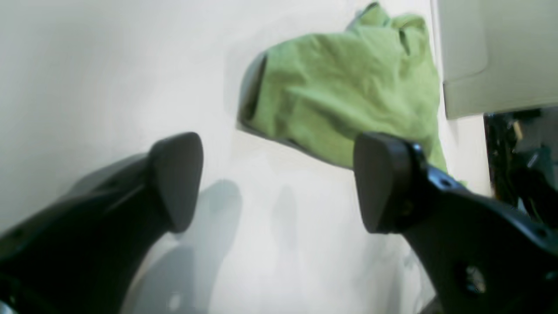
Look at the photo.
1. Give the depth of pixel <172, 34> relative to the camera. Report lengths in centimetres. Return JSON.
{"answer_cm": 13.2}
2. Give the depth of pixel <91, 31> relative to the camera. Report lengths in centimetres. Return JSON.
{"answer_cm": 10.6}
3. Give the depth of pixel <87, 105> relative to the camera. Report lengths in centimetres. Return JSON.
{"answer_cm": 10.2}
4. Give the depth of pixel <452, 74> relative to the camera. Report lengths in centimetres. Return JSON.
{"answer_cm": 67.4}
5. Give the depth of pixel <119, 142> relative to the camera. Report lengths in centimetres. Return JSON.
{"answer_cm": 11.0}
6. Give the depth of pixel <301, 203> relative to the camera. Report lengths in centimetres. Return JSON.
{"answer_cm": 19.0}
